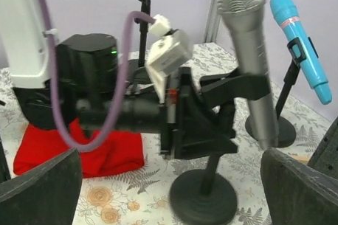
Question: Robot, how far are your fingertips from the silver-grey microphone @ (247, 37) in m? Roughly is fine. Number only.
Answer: 0.22

